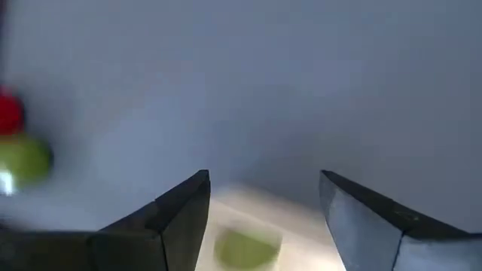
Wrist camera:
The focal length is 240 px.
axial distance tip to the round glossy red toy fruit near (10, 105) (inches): 7.0
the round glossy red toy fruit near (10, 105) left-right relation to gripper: left
